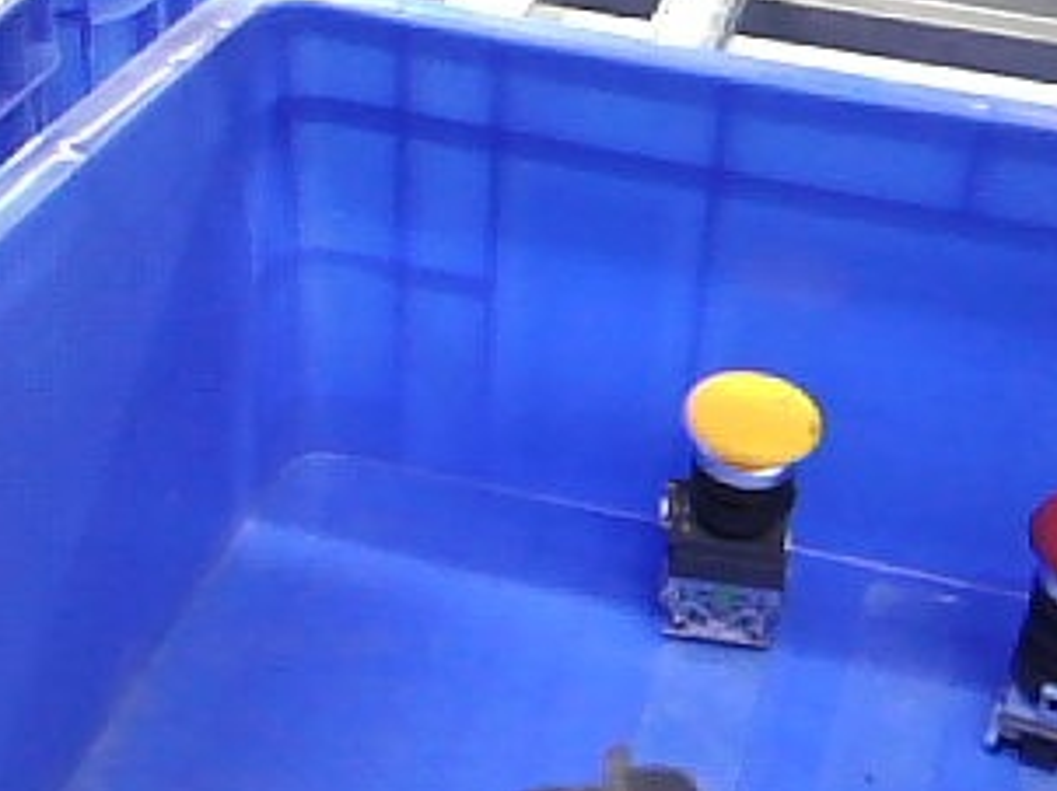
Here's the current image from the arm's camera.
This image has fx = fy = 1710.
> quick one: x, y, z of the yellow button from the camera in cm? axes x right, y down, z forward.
(4.1, -0.7, 45.5)
